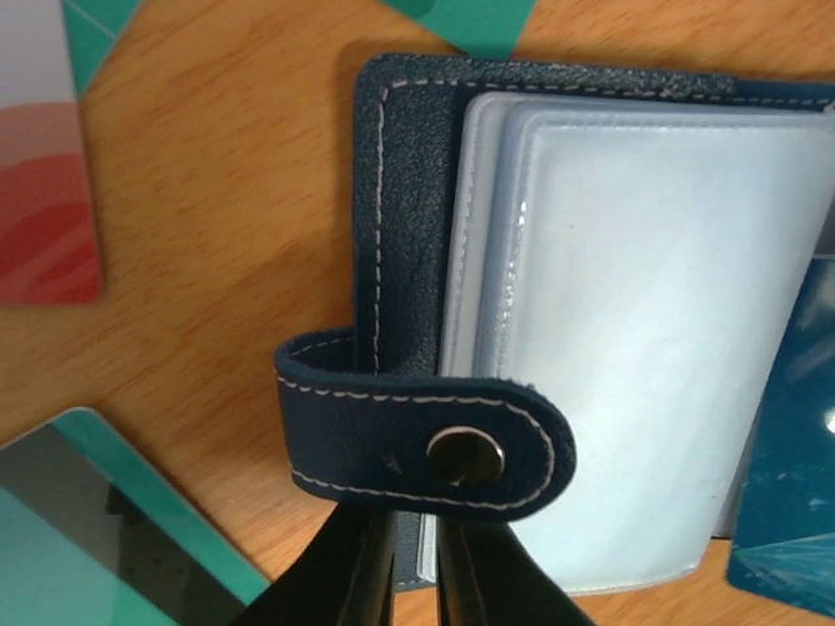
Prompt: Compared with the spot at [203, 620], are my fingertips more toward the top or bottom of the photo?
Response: Top.

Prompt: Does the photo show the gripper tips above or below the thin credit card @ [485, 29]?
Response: Below.

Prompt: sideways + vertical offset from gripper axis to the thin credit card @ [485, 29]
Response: Right 9 mm; up 76 mm.

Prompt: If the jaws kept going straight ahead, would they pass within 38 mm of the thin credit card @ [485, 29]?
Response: No.

